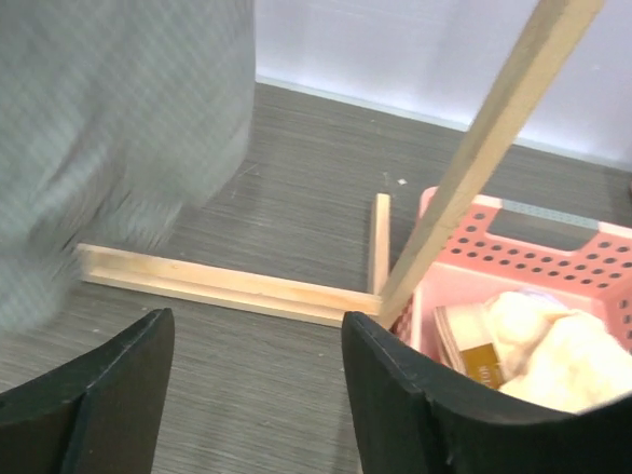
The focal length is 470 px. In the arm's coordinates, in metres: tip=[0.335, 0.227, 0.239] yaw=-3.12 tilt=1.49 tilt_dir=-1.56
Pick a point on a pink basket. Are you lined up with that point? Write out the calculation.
Pink basket: pixel (623, 278)
Going straight down, the gripper lands at: (242, 473)
Offset right in the picture ≈ 0.324 m
Offset up in the picture ≈ 0.147 m
Picture right, in the arm's axes = (cos(yaw), sin(yaw)) = (cos(-3.12), sin(-3.12)) = (-1.000, -0.022)
Picture up, in the arm's axes = (-sin(yaw), cos(yaw)) = (0.022, -1.000)
Move = offset right * picture right + offset up * picture up = 0.324 * (-1.000, -0.022) + 0.147 * (0.022, -1.000) = (-0.321, -0.154) m
New position = tip + move = (0.335, 0.227) + (-0.321, -0.154) = (0.014, 0.073) m
Distance to move = sqrt((-0.321)^2 + (-0.154)^2) = 0.356 m
Lined up (within 0.02 m)? 0.356 >= 0.02, so no
